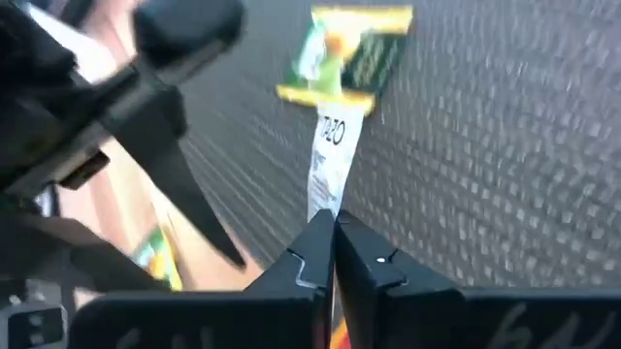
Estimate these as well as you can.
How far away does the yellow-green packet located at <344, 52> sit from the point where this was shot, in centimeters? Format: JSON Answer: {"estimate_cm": 20}
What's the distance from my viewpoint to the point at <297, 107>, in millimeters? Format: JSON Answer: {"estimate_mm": 214}
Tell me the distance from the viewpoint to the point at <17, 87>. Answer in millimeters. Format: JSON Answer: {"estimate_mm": 110}
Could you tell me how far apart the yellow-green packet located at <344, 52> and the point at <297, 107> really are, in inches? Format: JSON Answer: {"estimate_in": 2}
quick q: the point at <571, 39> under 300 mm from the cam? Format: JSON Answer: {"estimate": true}
